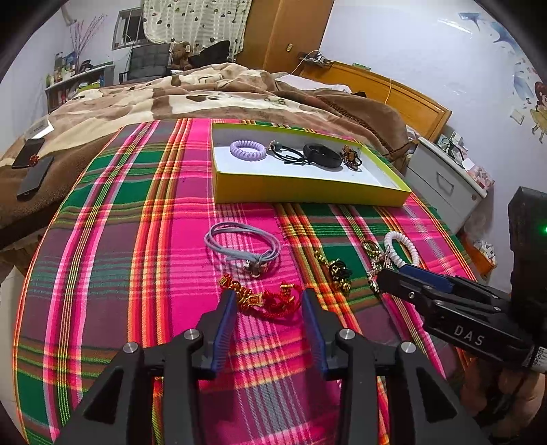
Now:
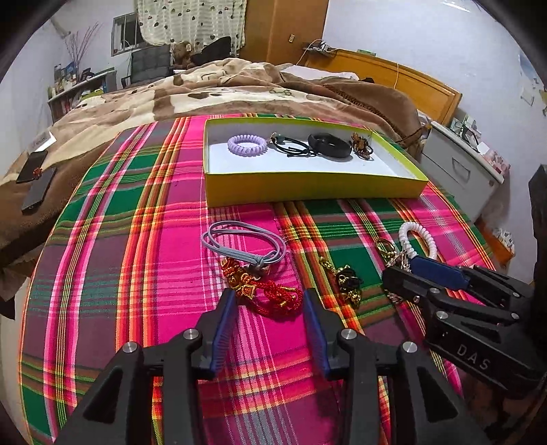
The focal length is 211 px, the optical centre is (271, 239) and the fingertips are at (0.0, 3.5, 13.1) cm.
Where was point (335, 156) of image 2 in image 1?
[327, 166]
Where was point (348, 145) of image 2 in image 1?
[339, 156]
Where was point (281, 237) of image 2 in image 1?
[279, 235]
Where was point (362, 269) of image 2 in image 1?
[351, 263]
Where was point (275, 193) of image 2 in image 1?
[275, 195]
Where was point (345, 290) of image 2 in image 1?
[337, 279]
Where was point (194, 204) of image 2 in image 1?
[202, 200]
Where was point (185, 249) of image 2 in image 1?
[196, 238]
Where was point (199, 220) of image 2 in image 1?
[207, 214]
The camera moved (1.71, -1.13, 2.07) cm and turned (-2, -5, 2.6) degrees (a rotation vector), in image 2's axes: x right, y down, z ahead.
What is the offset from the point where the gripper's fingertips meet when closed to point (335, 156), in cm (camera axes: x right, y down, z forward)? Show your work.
Match in image 1: (327, 166)
Lens distortion: small
Corrected for the turn = (327, 166) rotated by (2, 5, -2.6) degrees = (344, 153)
Parallax in x = 344 - 335 = 9 px, too small to triangulate
Depth ≈ 26.0 cm
Right of the camera ≈ 8.8 cm
Down from the camera ≈ -11.2 cm
From the fingertips = (right, down, depth) - fingertips = (8.8, -11.2, 26.0) - (0.0, 3.5, 13.1) = (8.8, -14.7, 12.9) cm
Would the fingertips close on that exact spot? no
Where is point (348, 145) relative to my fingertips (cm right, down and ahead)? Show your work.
Match in image 1: (339, 156)
Lens distortion: too large to triangulate
Depth ≈ 27.7 cm
Right of the camera ≈ 11.5 cm
Down from the camera ≈ -14.0 cm
From the fingertips = (right, down, depth) - fingertips = (11.5, -14.0, 27.7) - (0.0, 3.5, 13.1) = (11.5, -17.5, 14.6) cm
Would the fingertips close on that exact spot? no
